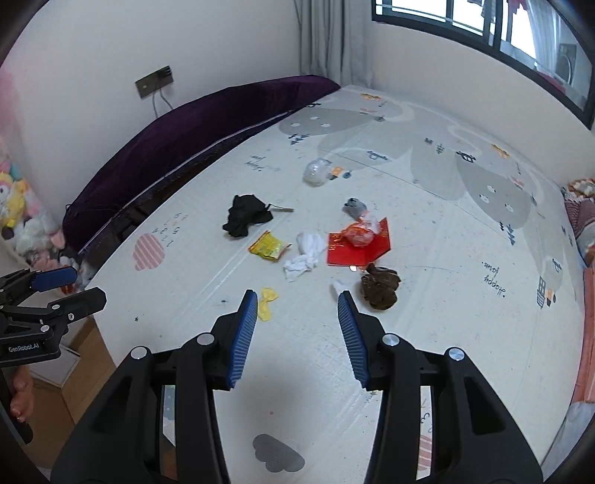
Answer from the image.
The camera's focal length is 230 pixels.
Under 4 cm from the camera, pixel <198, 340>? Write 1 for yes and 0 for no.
0
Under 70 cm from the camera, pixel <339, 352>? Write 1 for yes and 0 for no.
1
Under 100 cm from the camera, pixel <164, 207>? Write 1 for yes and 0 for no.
1
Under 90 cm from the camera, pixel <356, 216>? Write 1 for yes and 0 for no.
1
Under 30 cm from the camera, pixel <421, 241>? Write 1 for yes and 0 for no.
0
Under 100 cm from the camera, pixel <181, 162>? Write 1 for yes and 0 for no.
1
